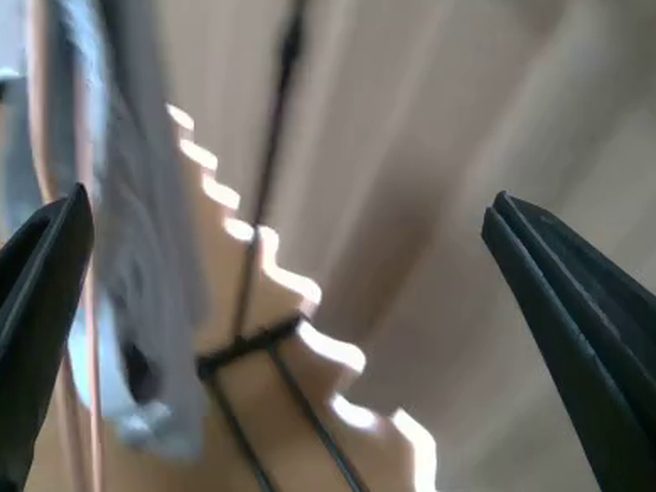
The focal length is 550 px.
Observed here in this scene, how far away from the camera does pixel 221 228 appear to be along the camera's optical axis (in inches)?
54.19

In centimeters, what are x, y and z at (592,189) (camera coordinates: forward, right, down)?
(60.2, 26.9, -5.9)

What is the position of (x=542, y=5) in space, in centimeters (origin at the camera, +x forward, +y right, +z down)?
(54.7, 20.2, -23.0)

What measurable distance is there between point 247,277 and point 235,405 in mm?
308

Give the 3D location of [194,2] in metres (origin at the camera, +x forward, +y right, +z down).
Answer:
(1.015, -0.256, -0.470)

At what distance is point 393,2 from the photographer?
0.659 meters

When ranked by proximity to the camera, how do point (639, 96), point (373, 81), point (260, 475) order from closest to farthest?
point (639, 96)
point (373, 81)
point (260, 475)

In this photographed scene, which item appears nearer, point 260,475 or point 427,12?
point 427,12

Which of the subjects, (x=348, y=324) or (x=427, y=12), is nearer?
(x=427, y=12)

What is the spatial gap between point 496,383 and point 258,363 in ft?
1.768

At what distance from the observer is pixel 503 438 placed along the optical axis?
912mm

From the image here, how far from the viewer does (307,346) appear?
1.261 meters

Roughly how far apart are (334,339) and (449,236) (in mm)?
477

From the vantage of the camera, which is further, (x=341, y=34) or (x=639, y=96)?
(x=341, y=34)

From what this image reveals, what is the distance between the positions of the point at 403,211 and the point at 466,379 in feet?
0.977

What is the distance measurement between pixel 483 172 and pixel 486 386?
1.197ft

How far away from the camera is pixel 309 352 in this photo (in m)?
1.253

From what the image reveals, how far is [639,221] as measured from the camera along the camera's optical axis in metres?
0.580

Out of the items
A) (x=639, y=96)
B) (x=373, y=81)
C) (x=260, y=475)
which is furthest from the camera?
(x=260, y=475)

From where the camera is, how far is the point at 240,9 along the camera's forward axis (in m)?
0.910

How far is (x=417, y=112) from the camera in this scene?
71.6 cm

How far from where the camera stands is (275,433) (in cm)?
113.1

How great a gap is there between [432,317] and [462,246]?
0.539 ft
